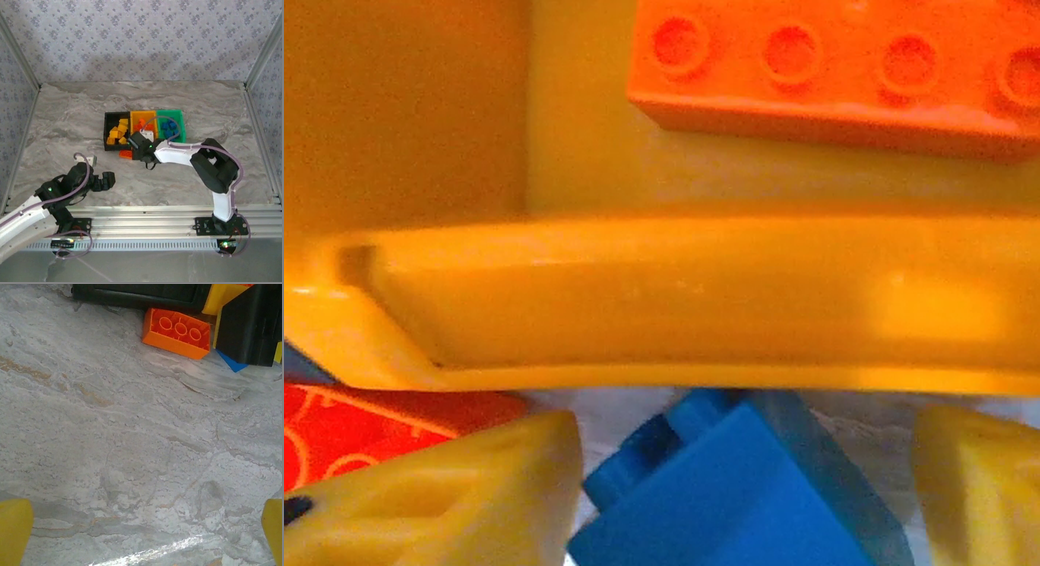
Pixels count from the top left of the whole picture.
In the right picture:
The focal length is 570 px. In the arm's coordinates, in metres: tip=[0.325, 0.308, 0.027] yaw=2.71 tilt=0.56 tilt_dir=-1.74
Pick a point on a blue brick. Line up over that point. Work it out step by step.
Blue brick: at (710, 519)
Where the gripper would land: (747, 435)
Gap right in the picture ≈ -0.001 m
Gap up in the picture ≈ -0.004 m
Picture right, in the arm's axes = (cos(yaw), sin(yaw)) = (cos(2.71), sin(2.71)) = (-0.908, 0.418)
Picture up, in the arm's axes = (-sin(yaw), cos(yaw)) = (-0.418, -0.908)
Move = gap right × picture right + gap up × picture up = -0.001 × (-0.908, 0.418) + (-0.004) × (-0.418, -0.908) = (0.003, 0.003) m
Goal = tip + move = (0.325, 0.308) + (0.003, 0.003) = (0.328, 0.311) m
Length of the move = √(0.003² + 0.003²) = 0.004 m
Lined up to begin with (within 0.02 m)? 0.004 < 0.02, so yes
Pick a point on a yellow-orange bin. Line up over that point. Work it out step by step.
Yellow-orange bin: at (768, 300)
Where the gripper would land: (747, 435)
Gap right in the picture ≈ 0.008 m
Gap up in the picture ≈ 0.023 m
Picture right, in the arm's axes = (cos(yaw), sin(yaw)) = (cos(2.71), sin(2.71)) = (-0.908, 0.418)
Picture up, in the arm's axes = (-sin(yaw), cos(yaw)) = (-0.418, -0.908)
Move = gap right × picture right + gap up × picture up = 0.008 × (-0.908, 0.418) + 0.023 × (-0.418, -0.908) = (-0.017, -0.018) m
Goal = tip + move = (0.325, 0.308) + (-0.017, -0.018) = (0.308, 0.290) m
Length of the move = √((-0.017)² + (-0.018)²) = 0.025 m
Lined up to begin with (within 0.02 m)? 0.025 ≥ 0.02, so no
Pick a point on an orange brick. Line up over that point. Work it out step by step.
Orange brick: at (856, 29)
Where the gripper would land: (747, 435)
Gap right in the picture ≈ 0.019 m
Gap up in the picture ≈ 0.061 m
Picture right, in the arm's axes = (cos(yaw), sin(yaw)) = (cos(2.71), sin(2.71)) = (-0.908, 0.418)
Picture up, in the arm's axes = (-sin(yaw), cos(yaw)) = (-0.418, -0.908)
Move = gap right × picture right + gap up × picture up = 0.019 × (-0.908, 0.418) + 0.061 × (-0.418, -0.908) = (-0.043, -0.047) m
Goal = tip + move = (0.325, 0.308) + (-0.043, -0.047) = (0.282, 0.261) m
Length of the move = √((-0.043)² + (-0.047)²) = 0.064 m
Lined up to begin with (within 0.02 m)? 0.064 ≥ 0.02, so no
